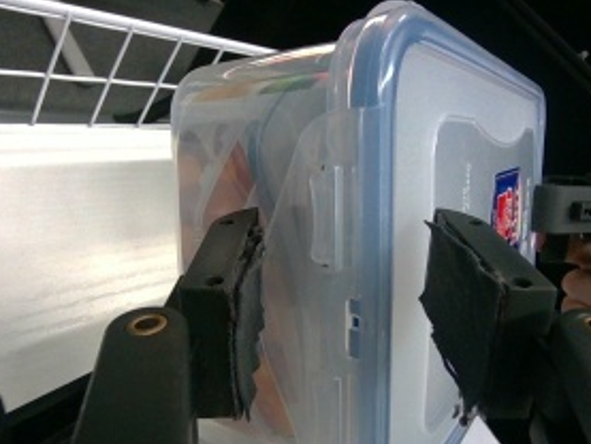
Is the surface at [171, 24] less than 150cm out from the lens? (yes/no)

No

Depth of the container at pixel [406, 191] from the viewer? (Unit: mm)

Somewhere near 121mm.

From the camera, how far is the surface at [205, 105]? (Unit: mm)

I'd estimate 162mm.

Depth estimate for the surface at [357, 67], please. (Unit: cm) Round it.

Close to 10cm.

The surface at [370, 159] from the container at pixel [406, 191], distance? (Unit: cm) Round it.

3cm or so.

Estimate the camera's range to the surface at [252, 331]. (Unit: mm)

The camera is 93mm from the surface at [252, 331].

